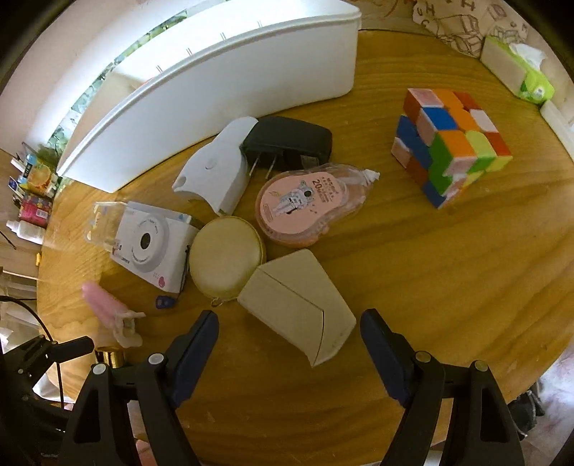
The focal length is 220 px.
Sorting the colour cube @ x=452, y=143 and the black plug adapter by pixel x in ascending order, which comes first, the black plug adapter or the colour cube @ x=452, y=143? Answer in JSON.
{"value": "the black plug adapter"}

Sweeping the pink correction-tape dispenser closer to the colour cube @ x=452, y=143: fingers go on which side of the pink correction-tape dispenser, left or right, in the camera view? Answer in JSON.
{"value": "left"}

